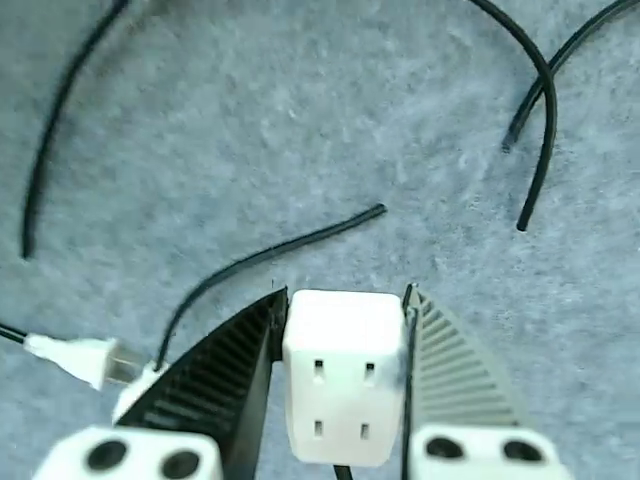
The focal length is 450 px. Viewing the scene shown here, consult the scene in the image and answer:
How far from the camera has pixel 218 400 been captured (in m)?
0.088

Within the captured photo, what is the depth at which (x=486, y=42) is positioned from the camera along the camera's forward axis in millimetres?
160

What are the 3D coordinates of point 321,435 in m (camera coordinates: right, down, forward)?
(0.000, 0.055, 0.127)

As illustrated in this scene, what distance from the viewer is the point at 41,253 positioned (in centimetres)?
19.6

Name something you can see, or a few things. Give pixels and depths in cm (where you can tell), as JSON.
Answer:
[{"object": "white outlet socket", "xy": [342, 375]}, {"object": "loose white plug", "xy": [75, 358], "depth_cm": 20.3}]

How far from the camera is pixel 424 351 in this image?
4.05 inches

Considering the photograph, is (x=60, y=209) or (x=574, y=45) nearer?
(x=574, y=45)

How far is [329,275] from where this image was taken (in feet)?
0.641

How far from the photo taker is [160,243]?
19.2cm

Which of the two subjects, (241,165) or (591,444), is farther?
(591,444)

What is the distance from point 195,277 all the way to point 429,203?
0.105 meters

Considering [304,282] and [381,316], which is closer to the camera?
[381,316]

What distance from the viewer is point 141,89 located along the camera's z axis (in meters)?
0.170

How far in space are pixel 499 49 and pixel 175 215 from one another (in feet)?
0.455

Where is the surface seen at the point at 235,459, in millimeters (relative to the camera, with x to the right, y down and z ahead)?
(-15, 38, 79)

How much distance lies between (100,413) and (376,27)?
22.0cm

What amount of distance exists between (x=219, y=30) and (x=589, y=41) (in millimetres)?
130

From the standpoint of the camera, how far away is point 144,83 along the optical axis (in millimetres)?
169
